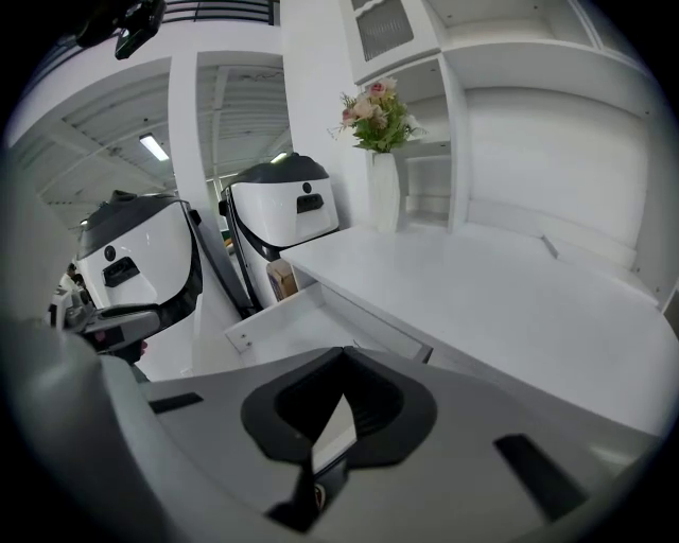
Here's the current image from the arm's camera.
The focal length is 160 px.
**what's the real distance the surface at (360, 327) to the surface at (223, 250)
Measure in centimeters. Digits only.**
127.4

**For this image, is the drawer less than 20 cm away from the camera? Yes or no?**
no

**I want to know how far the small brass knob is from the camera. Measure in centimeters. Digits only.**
not found

